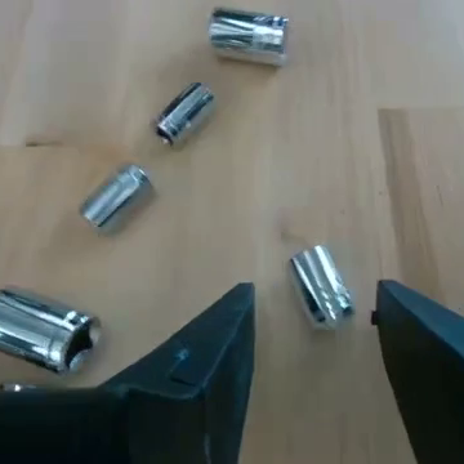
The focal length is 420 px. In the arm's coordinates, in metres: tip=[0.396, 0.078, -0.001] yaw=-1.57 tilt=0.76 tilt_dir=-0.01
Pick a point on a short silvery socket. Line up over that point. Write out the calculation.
Short silvery socket: at (320, 286)
Going straight down, the gripper lands at: (328, 306)
Gap right in the picture ≈ -0.002 m
Gap up in the picture ≈ 0.006 m
Picture right, in the arm's axes = (cos(yaw), sin(yaw)) = (cos(-1.57), sin(-1.57)) = (0.001, -1.000)
Picture up, in the arm's axes = (-sin(yaw), cos(yaw)) = (1.000, 0.001)
Move = gap right × picture right + gap up × picture up = -0.002 × (0.001, -1.000) + 0.006 × (1.000, 0.001) = (0.006, 0.002) m
New position = tip + move = (0.396, 0.078) + (0.006, 0.002) = (0.402, 0.080) m
Length of the move = √(0.006² + 0.002²) = 0.006 m
Lined up before moving (within 0.02 m)? 0.006 < 0.02, so yes
